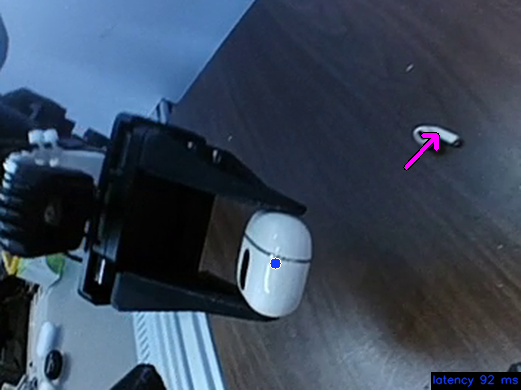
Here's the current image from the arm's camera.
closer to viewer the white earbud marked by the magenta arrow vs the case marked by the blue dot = the case
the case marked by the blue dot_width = 3.0 centimeters
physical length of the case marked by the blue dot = 4.4 centimeters
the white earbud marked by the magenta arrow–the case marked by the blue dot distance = 17.1 centimeters
